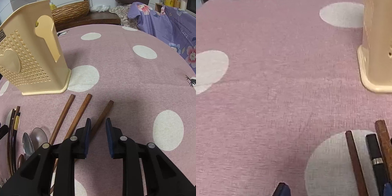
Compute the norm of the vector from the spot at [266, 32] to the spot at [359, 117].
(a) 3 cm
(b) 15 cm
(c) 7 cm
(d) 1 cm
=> b
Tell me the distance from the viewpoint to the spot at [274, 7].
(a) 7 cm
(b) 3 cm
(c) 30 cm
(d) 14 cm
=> c
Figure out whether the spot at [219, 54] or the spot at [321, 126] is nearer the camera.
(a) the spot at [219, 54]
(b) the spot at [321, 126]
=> b
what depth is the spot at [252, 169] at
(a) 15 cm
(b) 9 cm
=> a
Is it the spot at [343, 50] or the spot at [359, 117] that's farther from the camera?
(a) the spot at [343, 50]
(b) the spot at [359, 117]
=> a
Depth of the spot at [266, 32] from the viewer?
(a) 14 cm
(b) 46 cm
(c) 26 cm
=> c
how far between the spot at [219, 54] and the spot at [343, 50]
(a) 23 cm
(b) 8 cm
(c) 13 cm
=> c
